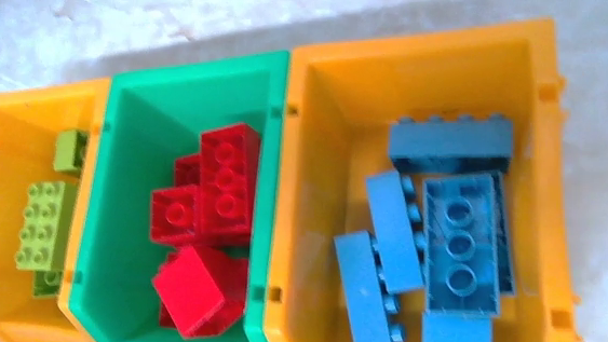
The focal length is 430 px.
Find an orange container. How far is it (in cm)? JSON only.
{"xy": [350, 87], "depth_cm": 22.7}
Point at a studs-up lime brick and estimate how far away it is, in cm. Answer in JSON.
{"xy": [48, 214], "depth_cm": 30.6}
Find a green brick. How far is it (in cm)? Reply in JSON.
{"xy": [48, 279], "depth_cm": 31.5}
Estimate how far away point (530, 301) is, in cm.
17.9
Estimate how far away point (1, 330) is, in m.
0.299
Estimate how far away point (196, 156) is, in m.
0.288
